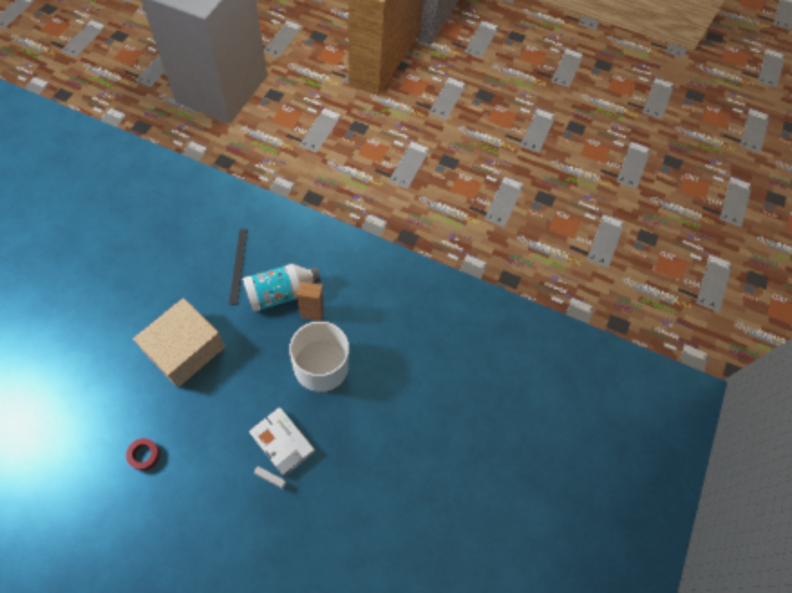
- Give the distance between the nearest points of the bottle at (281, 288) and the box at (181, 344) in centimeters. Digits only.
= 8
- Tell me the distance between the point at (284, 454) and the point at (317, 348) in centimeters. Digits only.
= 21
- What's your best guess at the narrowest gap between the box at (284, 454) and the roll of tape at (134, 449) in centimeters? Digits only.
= 16
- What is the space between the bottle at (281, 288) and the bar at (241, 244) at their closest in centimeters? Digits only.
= 2
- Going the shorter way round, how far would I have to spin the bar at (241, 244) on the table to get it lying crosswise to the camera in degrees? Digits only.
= 90
